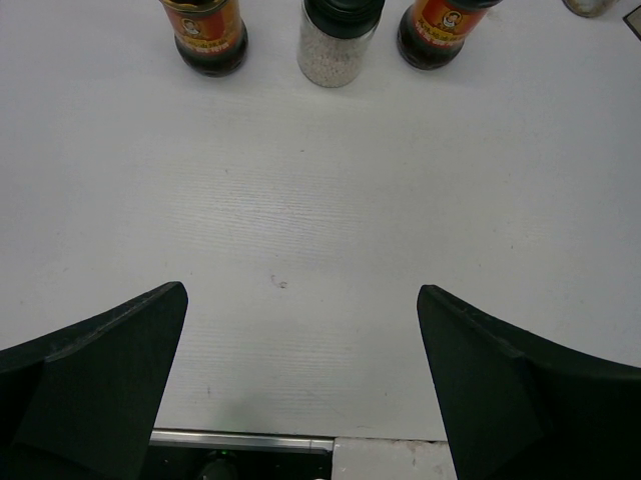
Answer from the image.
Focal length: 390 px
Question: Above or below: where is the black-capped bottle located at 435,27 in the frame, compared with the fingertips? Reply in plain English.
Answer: In the frame, the black-capped bottle located at 435,27 is above the fingertips.

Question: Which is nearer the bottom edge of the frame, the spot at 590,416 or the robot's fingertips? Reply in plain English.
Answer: The spot at 590,416 is closer to the bottom edge than the robot's fingertips.

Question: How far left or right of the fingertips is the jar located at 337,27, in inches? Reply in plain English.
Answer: Measured sideways from the fingers, the position of the jar located at 337,27 is 0.8 inches right.

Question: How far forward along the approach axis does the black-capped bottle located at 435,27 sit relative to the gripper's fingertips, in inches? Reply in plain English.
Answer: In the gripper's forward direction, the gap from the tips to the black-capped bottle located at 435,27 measures 10.8 inches.

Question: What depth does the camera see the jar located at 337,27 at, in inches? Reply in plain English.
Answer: Seen from the camera, the jar located at 337,27 lies at a depth of 11.3 inches.

